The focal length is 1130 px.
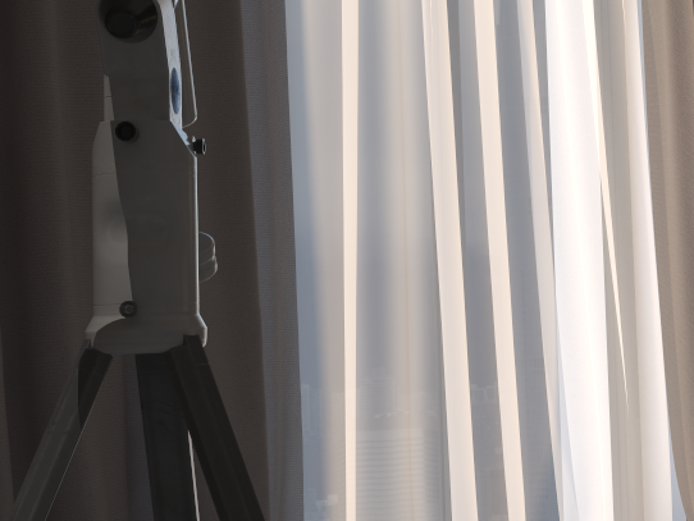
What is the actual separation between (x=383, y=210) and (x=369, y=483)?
21.3 inches

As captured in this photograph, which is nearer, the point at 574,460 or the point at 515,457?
the point at 515,457

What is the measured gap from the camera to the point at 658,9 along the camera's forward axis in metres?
3.14

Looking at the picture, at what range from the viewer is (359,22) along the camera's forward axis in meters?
2.29

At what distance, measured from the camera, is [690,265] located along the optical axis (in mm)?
3174

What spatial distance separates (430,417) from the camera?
7.70ft

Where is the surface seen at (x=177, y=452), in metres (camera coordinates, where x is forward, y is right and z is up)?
(1.10, -0.16, -0.18)

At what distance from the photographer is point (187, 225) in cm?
101

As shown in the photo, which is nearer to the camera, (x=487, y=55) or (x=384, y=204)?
(x=384, y=204)

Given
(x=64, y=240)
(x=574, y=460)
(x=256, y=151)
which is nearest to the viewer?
(x=64, y=240)

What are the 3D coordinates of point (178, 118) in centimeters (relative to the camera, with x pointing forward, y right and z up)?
(105, -15, 13)

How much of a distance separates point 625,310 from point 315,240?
1248 mm

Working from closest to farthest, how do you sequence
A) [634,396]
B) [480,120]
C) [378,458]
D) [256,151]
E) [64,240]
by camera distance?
[64,240] → [256,151] → [378,458] → [480,120] → [634,396]

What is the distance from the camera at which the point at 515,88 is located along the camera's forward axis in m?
2.62

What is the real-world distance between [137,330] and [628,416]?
2211mm

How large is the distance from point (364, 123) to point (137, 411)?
0.81m

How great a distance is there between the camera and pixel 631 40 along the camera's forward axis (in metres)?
3.12

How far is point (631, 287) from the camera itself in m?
3.04

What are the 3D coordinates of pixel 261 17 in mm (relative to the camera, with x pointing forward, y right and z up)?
(1931, -141, 411)

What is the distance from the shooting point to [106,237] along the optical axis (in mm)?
1004

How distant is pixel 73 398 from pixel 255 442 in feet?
2.53

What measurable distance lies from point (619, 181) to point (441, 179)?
0.87 m

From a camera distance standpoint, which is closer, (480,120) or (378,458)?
(378,458)
